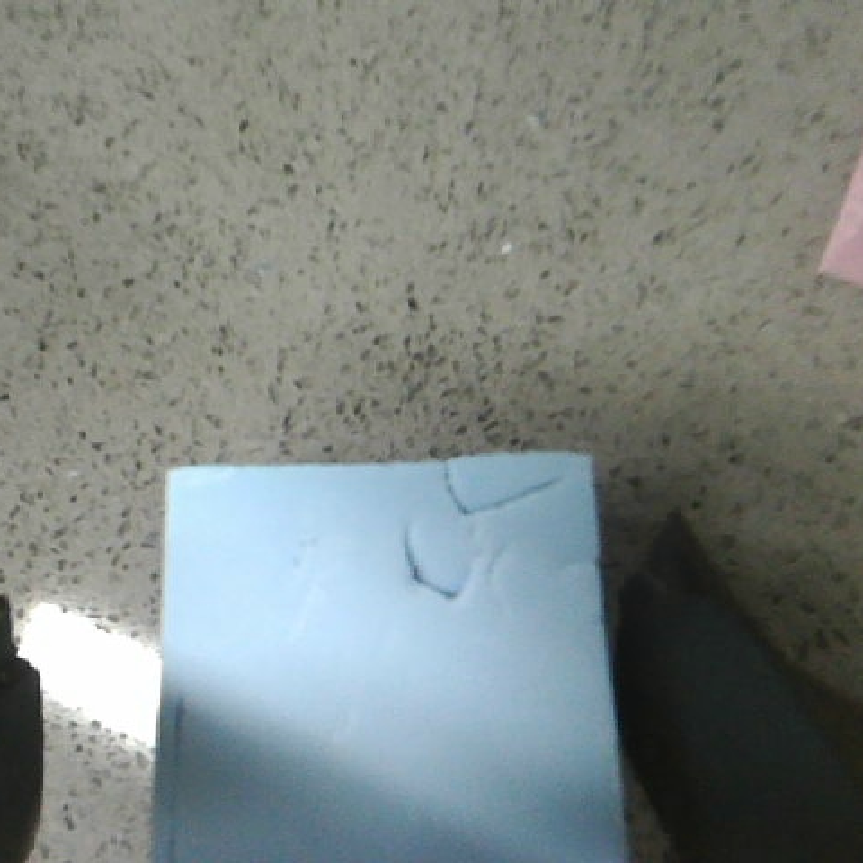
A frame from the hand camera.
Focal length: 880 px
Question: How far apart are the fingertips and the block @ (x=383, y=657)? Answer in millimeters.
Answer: 8mm

